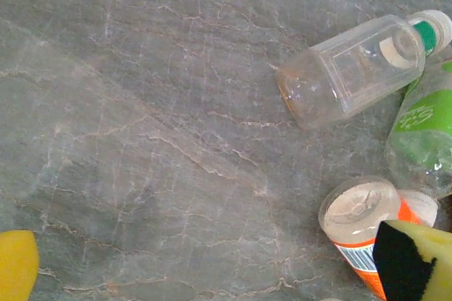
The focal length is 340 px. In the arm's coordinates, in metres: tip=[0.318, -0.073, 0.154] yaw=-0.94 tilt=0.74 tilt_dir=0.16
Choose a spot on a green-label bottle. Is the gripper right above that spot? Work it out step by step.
Green-label bottle: pixel (440, 129)
Going straight down, the gripper lands at: (123, 206)
Offset right in the picture ≈ 0.232 m
Offset up in the picture ≈ 0.053 m
Picture right, in the arm's axes = (cos(yaw), sin(yaw)) = (cos(-0.94), sin(-0.94)) = (0.590, -0.808)
Picture up, in the arm's axes = (-sin(yaw), cos(yaw)) = (0.808, 0.590)
Move = offset right × picture right + offset up × picture up = 0.232 × (0.590, -0.808) + 0.053 × (0.808, 0.590) = (0.180, -0.156) m
New position = tip + move = (0.318, -0.073) + (0.180, -0.156) = (0.498, -0.229) m
Distance to move = √(0.180² + (-0.156)²) = 0.238 m
Lined up (within 0.02 m)? 0.238 ≥ 0.02, so no
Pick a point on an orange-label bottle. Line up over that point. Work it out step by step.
Orange-label bottle: pixel (359, 229)
Going straight down, the gripper lands at: (123, 206)
Offset right in the picture ≈ 0.144 m
Offset up in the picture ≈ -0.017 m
Picture right, in the arm's axes = (cos(yaw), sin(yaw)) = (cos(-0.94), sin(-0.94)) = (0.590, -0.808)
Picture up, in the arm's axes = (-sin(yaw), cos(yaw)) = (0.808, 0.590)
Move = offset right × picture right + offset up × picture up = 0.144 × (0.590, -0.808) + (-0.017) × (0.808, 0.590) = (0.071, -0.126) m
New position = tip + move = (0.318, -0.073) + (0.071, -0.126) = (0.389, -0.199) m
Distance to move = √(0.071² + (-0.126)²) = 0.145 m
Lined up already (within 0.02 m)? 0.145 ≥ 0.02, so no
